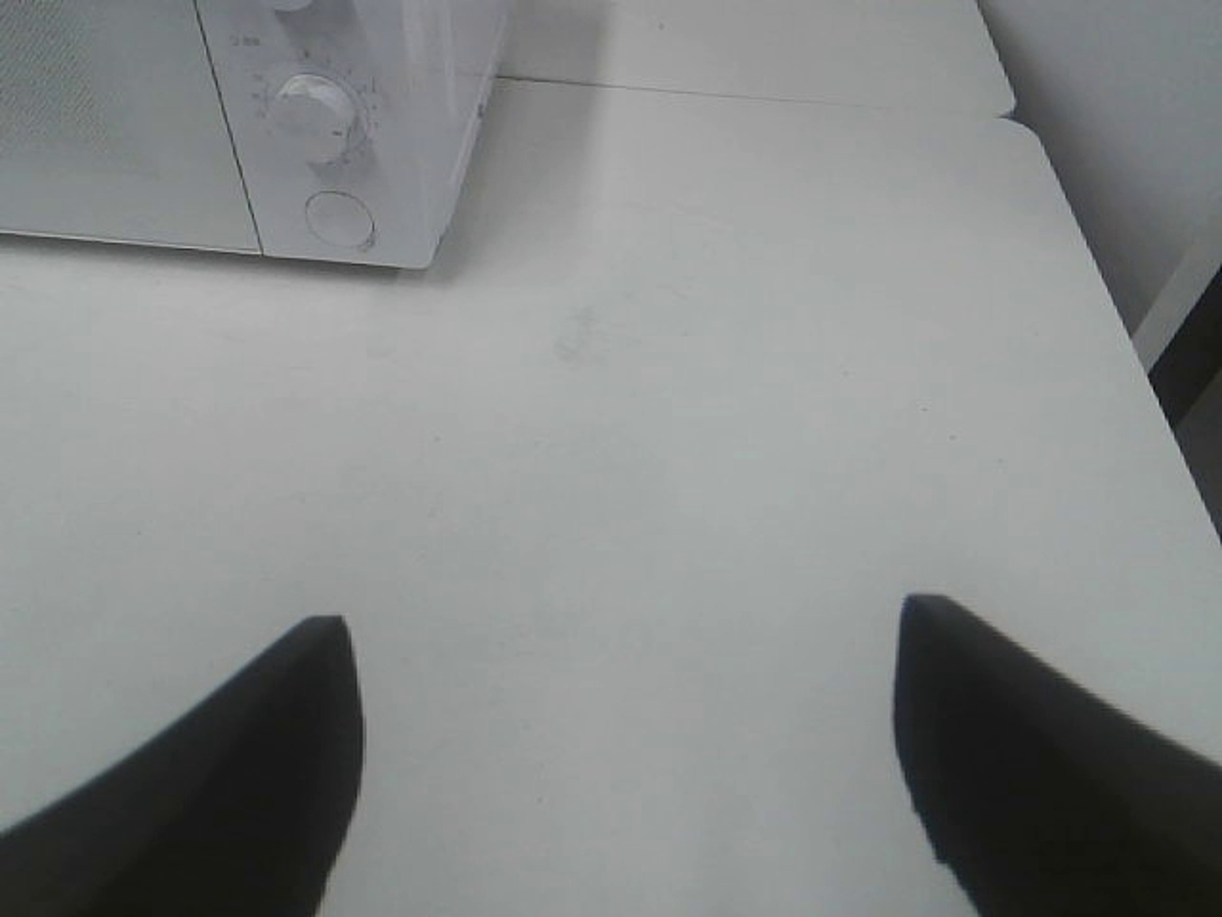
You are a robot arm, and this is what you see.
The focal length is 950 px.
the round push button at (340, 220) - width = 3.3 cm
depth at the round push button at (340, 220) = 49.9 cm
